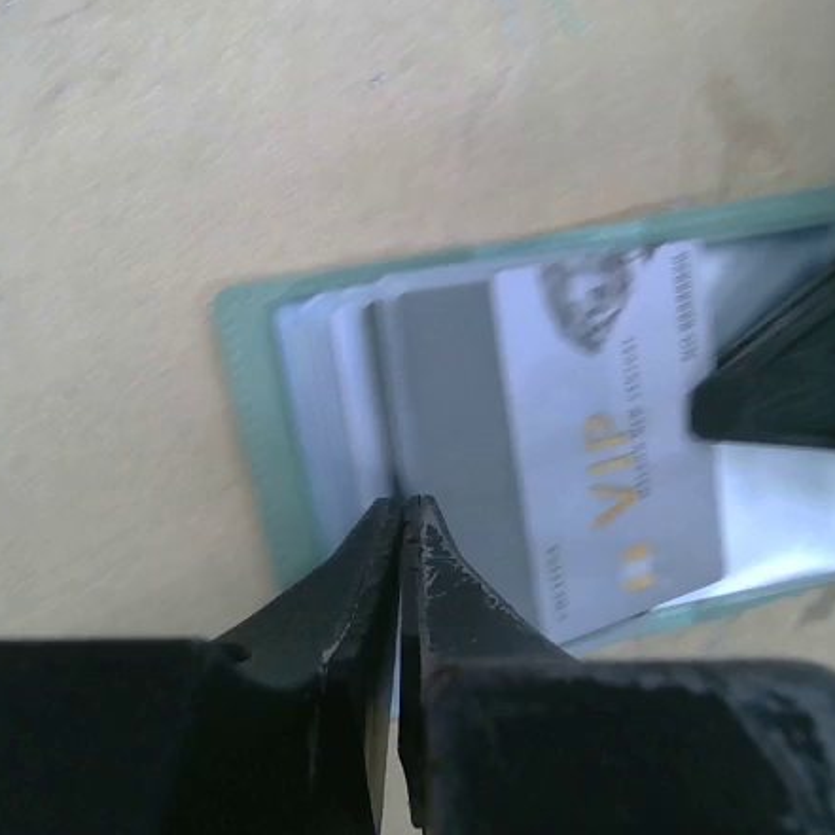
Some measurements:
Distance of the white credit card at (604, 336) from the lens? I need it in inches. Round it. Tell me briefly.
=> Maybe 7 in.
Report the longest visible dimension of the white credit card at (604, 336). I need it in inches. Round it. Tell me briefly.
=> Roughly 4 in at its longest.
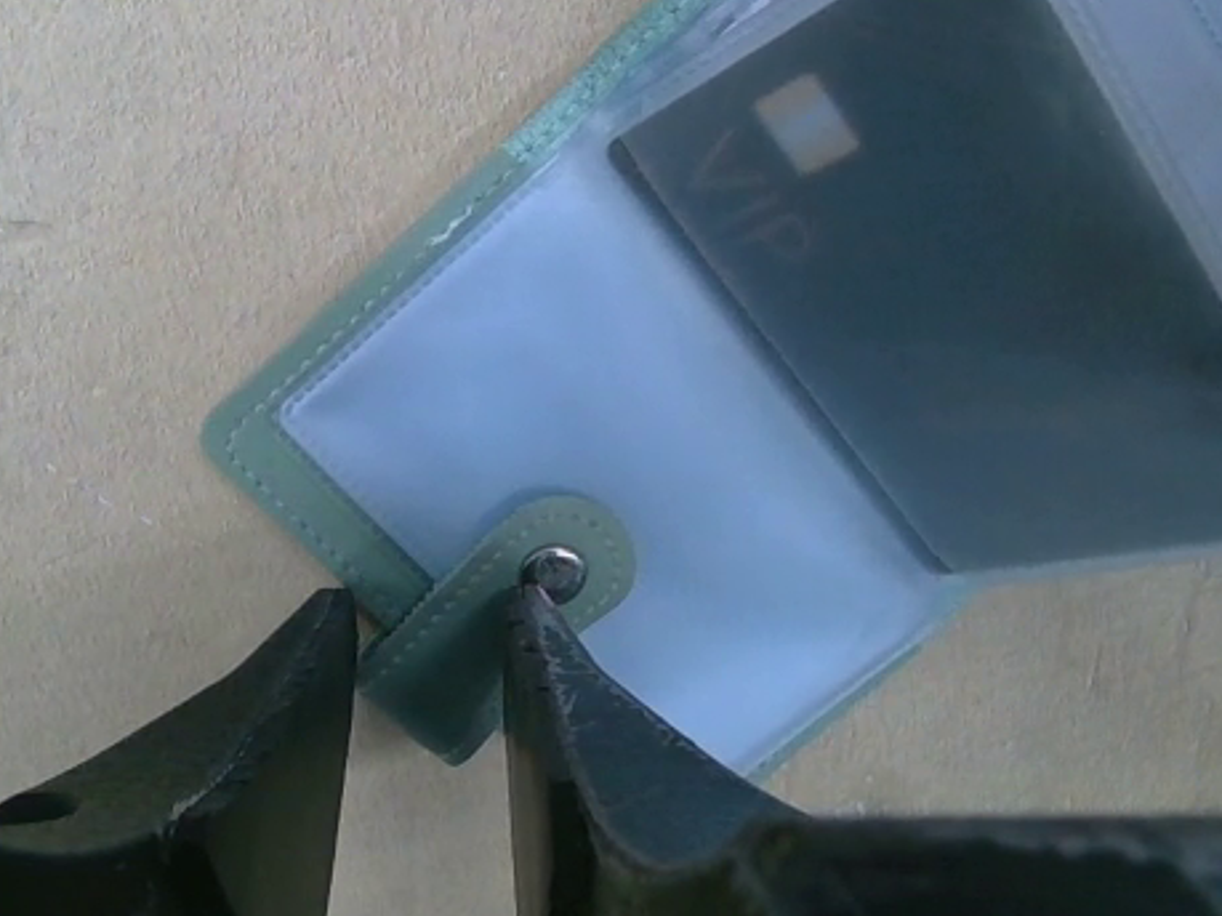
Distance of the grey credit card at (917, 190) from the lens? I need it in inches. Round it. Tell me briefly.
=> Maybe 5 in.
